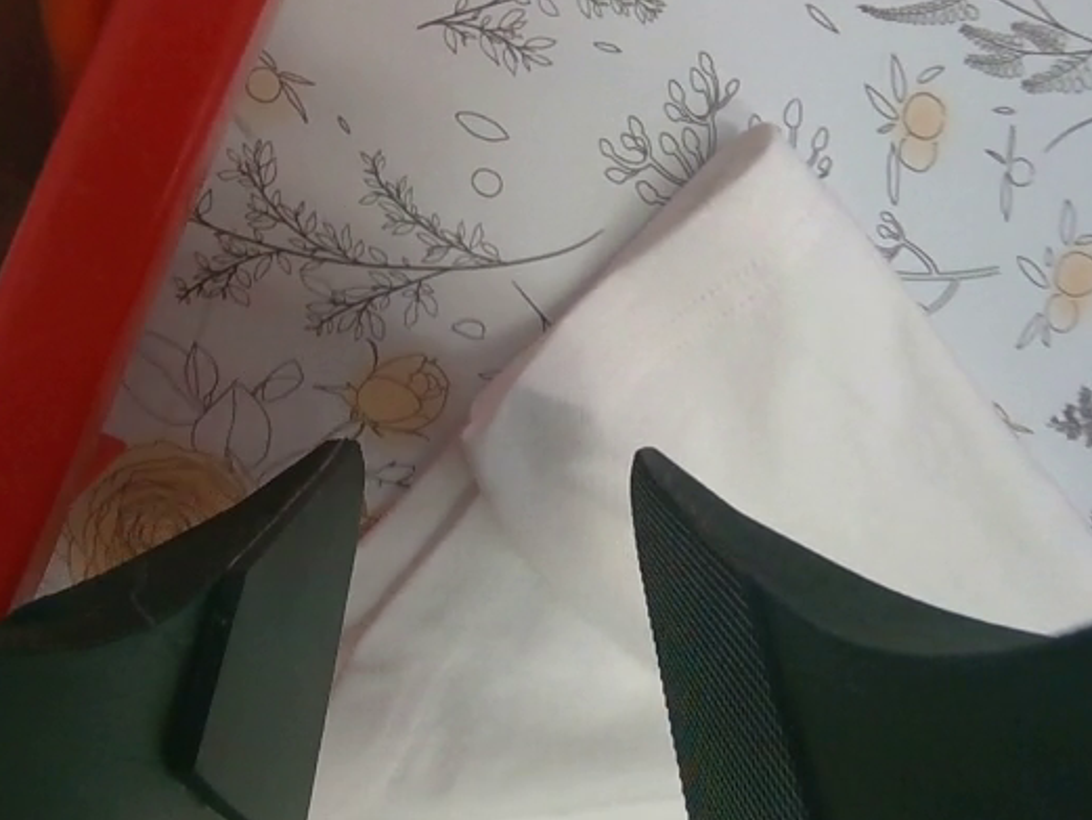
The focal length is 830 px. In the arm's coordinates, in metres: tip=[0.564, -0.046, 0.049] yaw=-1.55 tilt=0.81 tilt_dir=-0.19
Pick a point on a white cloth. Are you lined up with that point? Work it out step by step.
White cloth: at (497, 722)
Going straight down, the gripper lands at: (463, 436)
Gap right in the image ≈ 0.008 m
Gap up in the image ≈ -0.067 m
Image right, in the arm's axes = (cos(yaw), sin(yaw)) = (cos(-1.55), sin(-1.55)) = (0.021, -1.000)
Image up, in the arm's axes = (-sin(yaw), cos(yaw)) = (1.000, 0.021)
Move = gap right * image right + gap up * image up = 0.008 * (0.021, -1.000) + (-0.067) * (1.000, 0.021) = (-0.067, -0.009) m
Target = tip + move = (0.564, -0.046) + (-0.067, -0.009) = (0.497, -0.055) m
Length of the move = sqrt((-0.067)^2 + (-0.009)^2) = 0.068 m
Lined up (within 0.02 m)? 0.068 >= 0.02, so no
